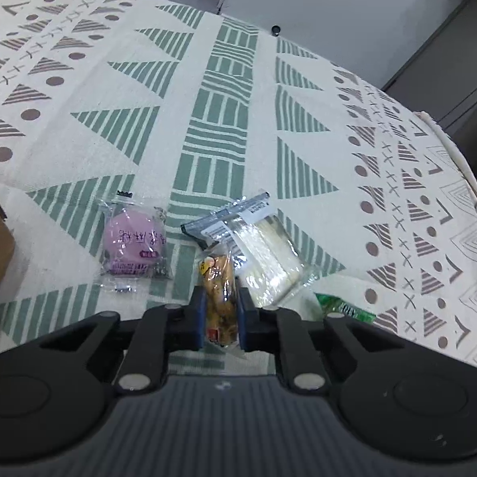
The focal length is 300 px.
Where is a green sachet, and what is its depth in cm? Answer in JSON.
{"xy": [331, 303], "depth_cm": 19.4}
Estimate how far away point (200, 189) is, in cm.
21.9
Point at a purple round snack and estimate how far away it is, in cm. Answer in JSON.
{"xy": [133, 236], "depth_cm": 16.6}
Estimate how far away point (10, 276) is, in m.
0.14
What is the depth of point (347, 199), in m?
0.27
